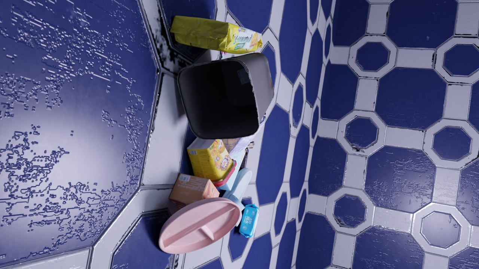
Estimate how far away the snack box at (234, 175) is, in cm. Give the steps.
Endpoints: (245, 149), (223, 190)
True span ~ 16.0 cm
Apparent span = sqrt((245 - 223)**2 + (190 - 149)**2) = 47 px
Focal length ~ 340 px
Distance from the camera = focal length * true span / apparent span = 340 * 16.0 / 47 = 115.7 cm
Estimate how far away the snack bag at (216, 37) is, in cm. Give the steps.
Endpoints: (170, 28), (262, 44)
True span ~ 23.9 cm
Apparent span = sqrt((262 - 170)**2 + (44 - 28)**2) = 93 px
Distance from the camera = focal length * true span / apparent span = 340 * 23.9 / 93 = 87.4 cm
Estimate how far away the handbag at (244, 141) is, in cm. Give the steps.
Endpoints: (223, 143), (266, 118)
True span ~ 15.6 cm
Apparent span = sqrt((266 - 223)**2 + (143 - 118)**2) = 50 px
Distance from the camera = focal length * true span / apparent span = 340 * 15.6 / 50 = 106.1 cm
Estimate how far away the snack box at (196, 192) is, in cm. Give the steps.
Endpoints: (170, 193), (219, 193)
True span ~ 13.5 cm
Apparent span = 219 - 170 = 49 px
Distance from the camera = focal length * true span / apparent span = 340 * 13.5 / 49 = 93.7 cm
